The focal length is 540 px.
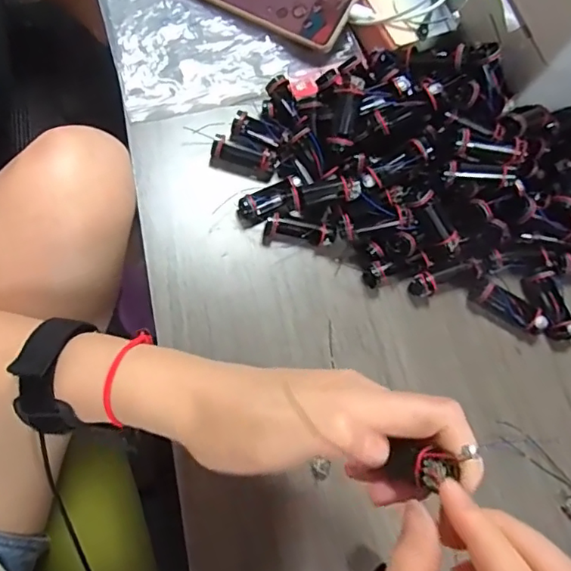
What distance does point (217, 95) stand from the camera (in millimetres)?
420

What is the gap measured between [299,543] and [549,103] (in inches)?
13.92

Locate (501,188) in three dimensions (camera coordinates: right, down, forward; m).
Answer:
(0.139, -0.066, 0.390)

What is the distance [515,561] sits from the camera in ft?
0.676

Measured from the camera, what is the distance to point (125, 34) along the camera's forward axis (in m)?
0.420

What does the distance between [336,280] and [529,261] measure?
0.435ft

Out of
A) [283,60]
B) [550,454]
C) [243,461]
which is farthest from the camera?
[283,60]

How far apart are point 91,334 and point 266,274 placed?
14.1 cm

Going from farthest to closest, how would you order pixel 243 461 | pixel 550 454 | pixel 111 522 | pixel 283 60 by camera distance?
pixel 111 522 > pixel 283 60 > pixel 550 454 > pixel 243 461

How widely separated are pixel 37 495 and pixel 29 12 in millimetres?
1221

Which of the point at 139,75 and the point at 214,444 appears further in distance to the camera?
the point at 139,75

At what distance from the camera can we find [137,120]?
1.314 ft

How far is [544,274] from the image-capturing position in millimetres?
409

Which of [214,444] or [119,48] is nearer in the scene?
[214,444]

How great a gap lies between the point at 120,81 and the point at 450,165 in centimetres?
25.1

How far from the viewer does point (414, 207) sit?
14.79 inches

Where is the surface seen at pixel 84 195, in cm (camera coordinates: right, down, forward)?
(-12.9, -5.8, 32.6)

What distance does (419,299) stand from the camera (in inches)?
15.81

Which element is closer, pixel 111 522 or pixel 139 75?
pixel 139 75

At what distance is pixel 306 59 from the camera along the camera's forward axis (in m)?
0.445

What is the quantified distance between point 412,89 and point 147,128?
194mm

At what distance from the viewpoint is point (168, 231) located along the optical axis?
14.91 inches

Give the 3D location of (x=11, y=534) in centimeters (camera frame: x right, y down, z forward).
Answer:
(-22.8, 20.6, 43.0)
